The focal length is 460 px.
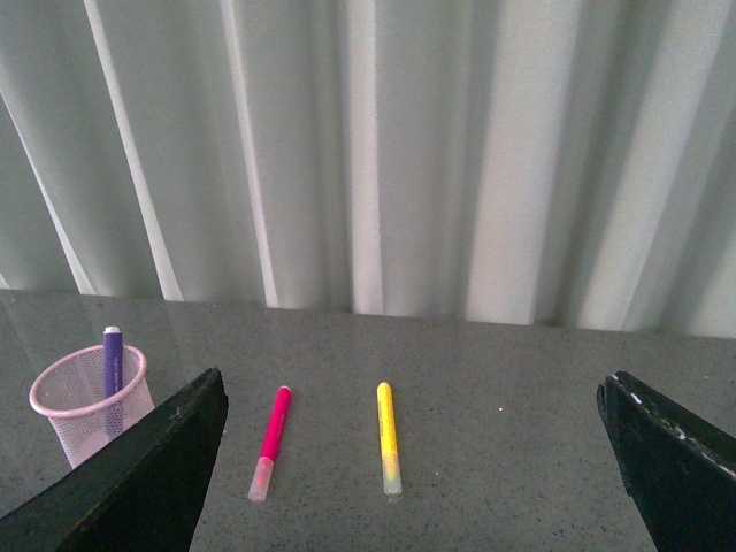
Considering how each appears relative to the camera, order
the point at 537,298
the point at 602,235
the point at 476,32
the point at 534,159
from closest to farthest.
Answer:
the point at 476,32
the point at 534,159
the point at 602,235
the point at 537,298

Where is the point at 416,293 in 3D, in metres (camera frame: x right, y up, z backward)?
(0.069, -0.017, -0.654)

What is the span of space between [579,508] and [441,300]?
0.341 metres

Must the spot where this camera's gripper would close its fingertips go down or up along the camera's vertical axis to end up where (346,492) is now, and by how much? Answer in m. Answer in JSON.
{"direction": "down", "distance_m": 0.165}

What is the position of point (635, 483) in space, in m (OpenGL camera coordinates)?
(0.051, -0.039, -0.087)

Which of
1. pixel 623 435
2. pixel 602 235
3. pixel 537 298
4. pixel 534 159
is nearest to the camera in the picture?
pixel 623 435

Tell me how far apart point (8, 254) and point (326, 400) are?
1.902 feet

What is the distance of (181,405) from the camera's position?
84mm

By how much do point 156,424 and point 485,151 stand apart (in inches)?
20.75

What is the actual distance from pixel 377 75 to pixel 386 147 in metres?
0.080

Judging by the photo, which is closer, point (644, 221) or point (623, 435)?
point (623, 435)

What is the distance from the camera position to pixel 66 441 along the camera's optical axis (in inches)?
14.90

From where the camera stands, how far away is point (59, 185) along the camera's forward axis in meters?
0.619

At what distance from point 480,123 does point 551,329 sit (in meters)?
0.291

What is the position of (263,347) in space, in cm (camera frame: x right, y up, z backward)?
(-13.6, -8.6, -59.6)

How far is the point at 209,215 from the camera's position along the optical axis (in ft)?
2.154

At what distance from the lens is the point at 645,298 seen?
0.615m

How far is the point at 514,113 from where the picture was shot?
50.9 cm

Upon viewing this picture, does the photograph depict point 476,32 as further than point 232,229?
No

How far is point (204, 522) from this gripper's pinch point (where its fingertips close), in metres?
0.364

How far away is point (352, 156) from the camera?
0.555 meters

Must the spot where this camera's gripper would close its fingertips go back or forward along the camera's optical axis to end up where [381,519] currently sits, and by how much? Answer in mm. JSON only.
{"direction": "forward", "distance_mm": 281}

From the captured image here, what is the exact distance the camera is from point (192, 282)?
68.9 centimetres

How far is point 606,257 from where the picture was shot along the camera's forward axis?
1.951ft

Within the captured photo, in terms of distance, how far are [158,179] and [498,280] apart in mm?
468

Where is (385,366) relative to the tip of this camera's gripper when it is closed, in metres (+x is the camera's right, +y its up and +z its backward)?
(0.014, -0.081, -0.460)

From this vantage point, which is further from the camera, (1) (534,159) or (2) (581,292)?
(2) (581,292)
